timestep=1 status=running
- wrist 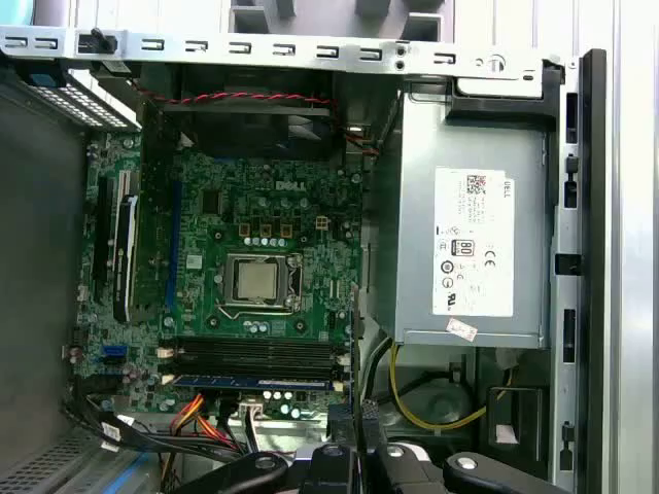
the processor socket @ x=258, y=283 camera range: 35 centimeters.
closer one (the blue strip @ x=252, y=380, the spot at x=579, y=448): The spot at x=579, y=448.
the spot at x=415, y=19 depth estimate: 34 centimeters.
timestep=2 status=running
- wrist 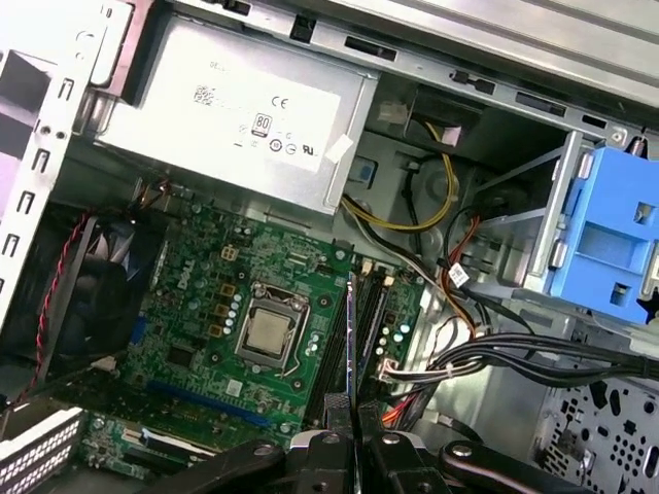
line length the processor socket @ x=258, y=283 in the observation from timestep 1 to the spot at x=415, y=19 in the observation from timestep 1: 26 centimeters.
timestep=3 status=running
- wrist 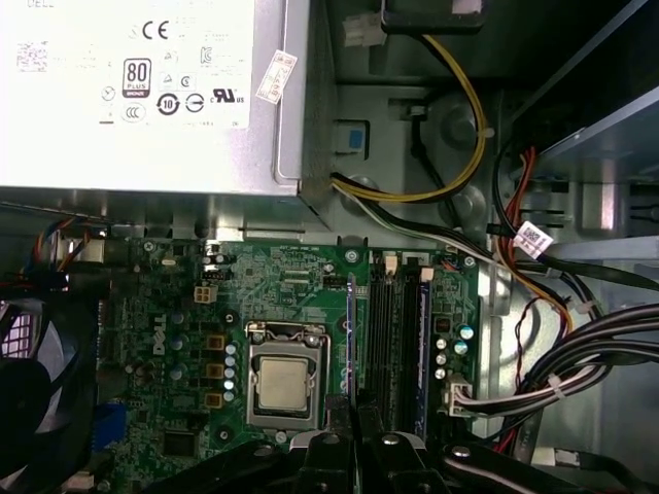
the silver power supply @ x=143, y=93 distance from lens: 12 centimeters.
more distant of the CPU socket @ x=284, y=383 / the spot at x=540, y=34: The CPU socket @ x=284, y=383.
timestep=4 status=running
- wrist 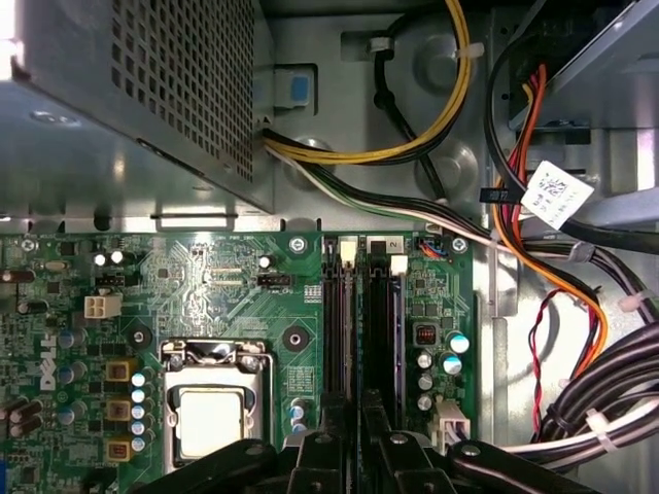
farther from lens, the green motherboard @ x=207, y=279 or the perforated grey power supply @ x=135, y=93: The green motherboard.
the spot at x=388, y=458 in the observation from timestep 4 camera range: 10 centimeters.
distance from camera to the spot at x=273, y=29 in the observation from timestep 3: 12 centimeters.
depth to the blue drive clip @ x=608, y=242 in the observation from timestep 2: 21 centimeters.
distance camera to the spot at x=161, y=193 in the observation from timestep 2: 32 centimeters.
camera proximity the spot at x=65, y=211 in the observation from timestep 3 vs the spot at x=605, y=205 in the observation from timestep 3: The spot at x=65, y=211 in the observation from timestep 3.
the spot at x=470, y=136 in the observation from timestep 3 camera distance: 26 centimeters.
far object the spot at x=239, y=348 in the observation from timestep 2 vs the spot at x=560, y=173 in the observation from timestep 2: The spot at x=239, y=348 in the observation from timestep 2.
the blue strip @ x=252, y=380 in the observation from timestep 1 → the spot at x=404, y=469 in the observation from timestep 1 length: 26 centimeters.
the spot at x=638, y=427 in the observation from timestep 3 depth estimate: 26 centimeters.
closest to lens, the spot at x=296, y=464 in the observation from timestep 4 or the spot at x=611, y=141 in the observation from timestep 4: The spot at x=296, y=464 in the observation from timestep 4.
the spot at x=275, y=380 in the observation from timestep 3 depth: 25 centimeters.
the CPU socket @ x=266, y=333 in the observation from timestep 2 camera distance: 35 centimeters.
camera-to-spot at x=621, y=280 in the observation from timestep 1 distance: 37 centimeters.
